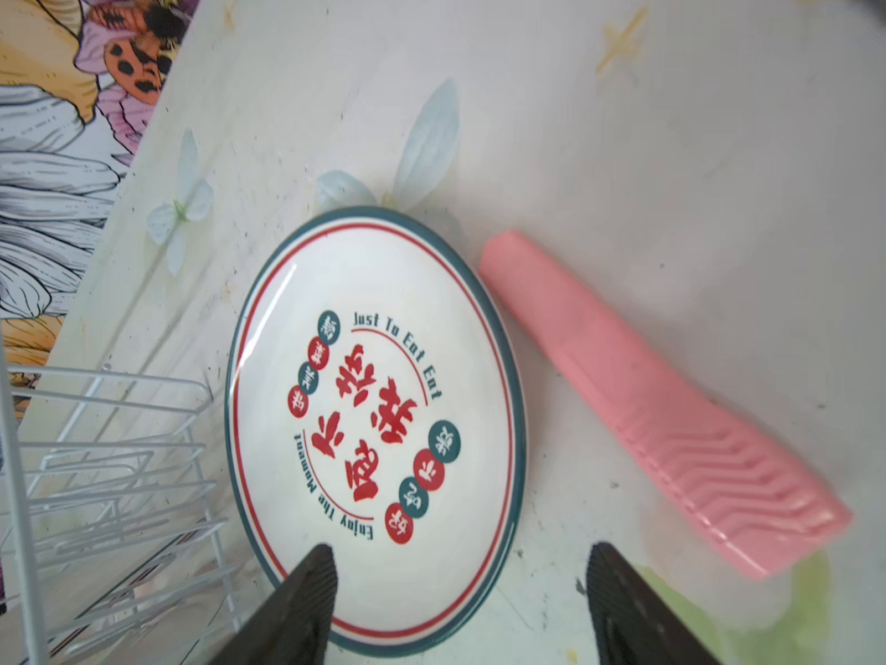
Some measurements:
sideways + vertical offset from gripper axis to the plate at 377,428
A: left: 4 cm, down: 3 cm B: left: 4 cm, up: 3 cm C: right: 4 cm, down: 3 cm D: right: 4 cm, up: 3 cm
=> A
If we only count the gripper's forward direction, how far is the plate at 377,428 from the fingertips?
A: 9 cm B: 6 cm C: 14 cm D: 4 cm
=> A
